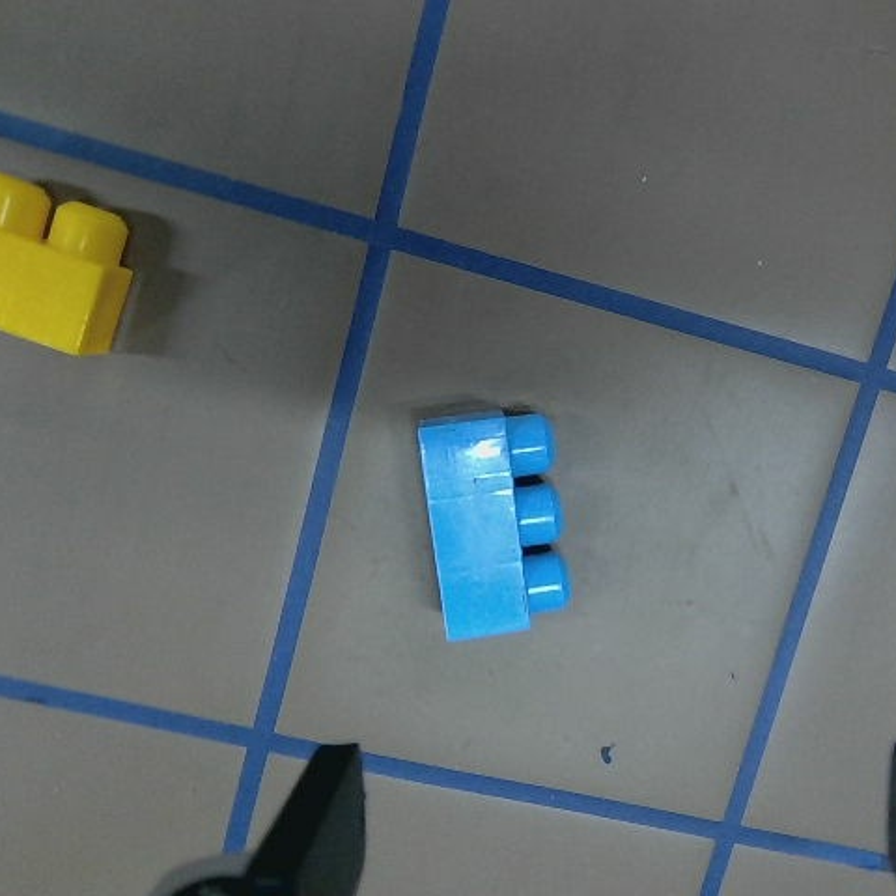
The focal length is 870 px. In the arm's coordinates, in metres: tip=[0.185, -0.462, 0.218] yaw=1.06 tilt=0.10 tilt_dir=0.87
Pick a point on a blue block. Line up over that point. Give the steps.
Blue block: pixel (488, 514)
Spot straight below the gripper: (549, 516)
Error right in the picture ≈ -0.026 m
Error up in the picture ≈ 0.004 m
Picture right, in the arm's axes = (cos(yaw), sin(yaw)) = (cos(1.06), sin(1.06)) = (0.489, 0.872)
Picture up, in the arm's axes = (-sin(yaw), cos(yaw)) = (-0.872, 0.489)
Move = error right · picture right + error up · picture up = -0.026 · (0.489, 0.872) + 0.004 · (-0.872, 0.489) = (-0.016, -0.021) m
New position = tip + move = (0.185, -0.462) + (-0.016, -0.021) = (0.169, -0.483) m
Length of the move = √((-0.016)² + (-0.021)²) = 0.026 m
Lined up before the move (within 0.02 m)? 0.026 ≥ 0.02, so no
